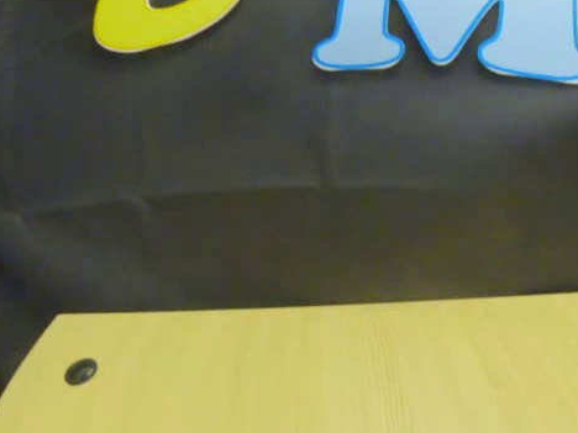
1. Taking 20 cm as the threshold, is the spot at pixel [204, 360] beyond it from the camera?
yep
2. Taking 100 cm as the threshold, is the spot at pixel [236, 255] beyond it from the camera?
nope
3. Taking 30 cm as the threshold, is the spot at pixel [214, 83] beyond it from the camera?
yep
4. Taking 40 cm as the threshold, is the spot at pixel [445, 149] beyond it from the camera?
yep
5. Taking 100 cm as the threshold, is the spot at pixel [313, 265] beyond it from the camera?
nope
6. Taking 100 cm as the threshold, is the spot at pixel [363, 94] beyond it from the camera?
nope
